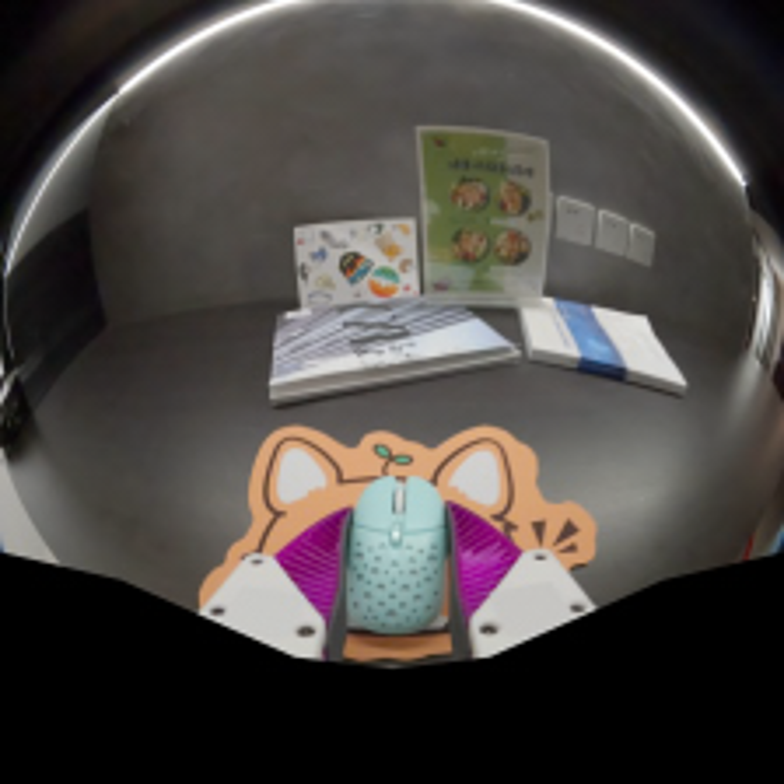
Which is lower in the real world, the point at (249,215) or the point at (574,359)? The point at (574,359) is lower.
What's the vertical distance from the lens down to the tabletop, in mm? The camera is at 200 mm.
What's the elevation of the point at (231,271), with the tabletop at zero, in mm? Its height is 76 mm.
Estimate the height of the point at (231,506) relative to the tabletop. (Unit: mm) It's 0 mm up.
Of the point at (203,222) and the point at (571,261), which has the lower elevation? The point at (571,261) is lower.
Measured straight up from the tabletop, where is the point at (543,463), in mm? Its height is 0 mm.
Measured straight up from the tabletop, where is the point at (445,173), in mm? It's 236 mm up.
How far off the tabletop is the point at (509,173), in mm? It's 251 mm up.
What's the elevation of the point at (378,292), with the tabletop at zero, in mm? It's 24 mm up.
